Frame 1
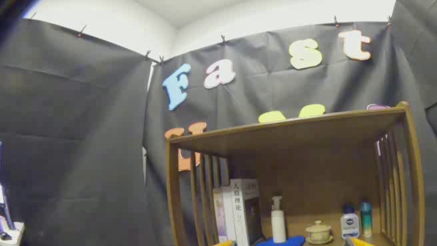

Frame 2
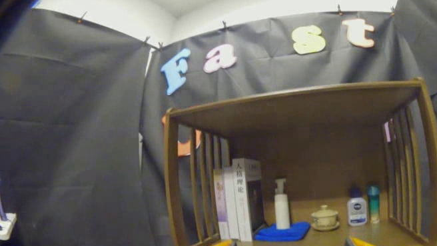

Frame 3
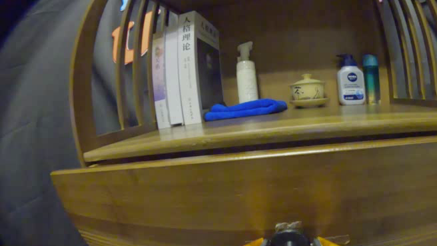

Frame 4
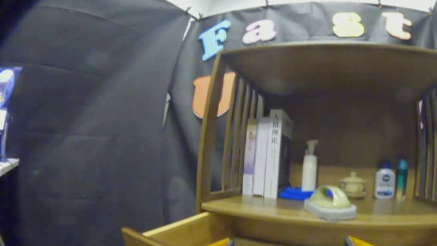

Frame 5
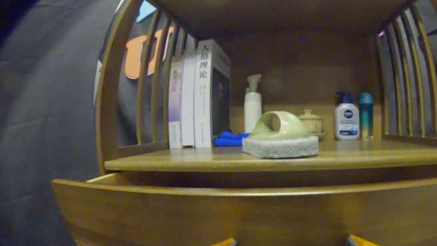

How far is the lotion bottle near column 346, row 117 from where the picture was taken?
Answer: About 0.460 m.
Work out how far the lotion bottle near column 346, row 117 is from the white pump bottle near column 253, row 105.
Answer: About 0.237 m.
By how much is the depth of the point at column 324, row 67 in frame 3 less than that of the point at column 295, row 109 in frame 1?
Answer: 0.644 m.
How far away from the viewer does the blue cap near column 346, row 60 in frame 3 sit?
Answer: About 0.412 m.
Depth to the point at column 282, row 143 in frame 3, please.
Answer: About 0.151 m.
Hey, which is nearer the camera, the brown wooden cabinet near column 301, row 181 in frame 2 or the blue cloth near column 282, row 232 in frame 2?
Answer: The blue cloth.
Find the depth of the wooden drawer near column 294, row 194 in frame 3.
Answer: About 0.128 m.
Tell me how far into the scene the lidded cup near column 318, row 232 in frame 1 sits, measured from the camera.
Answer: About 0.515 m.
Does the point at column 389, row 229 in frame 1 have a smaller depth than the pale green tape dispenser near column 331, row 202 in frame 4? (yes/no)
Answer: No.
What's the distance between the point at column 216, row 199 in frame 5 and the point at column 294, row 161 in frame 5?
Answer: About 0.099 m.
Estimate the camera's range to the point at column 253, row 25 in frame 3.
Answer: About 0.507 m.
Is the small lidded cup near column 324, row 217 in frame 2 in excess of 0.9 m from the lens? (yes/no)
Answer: No.
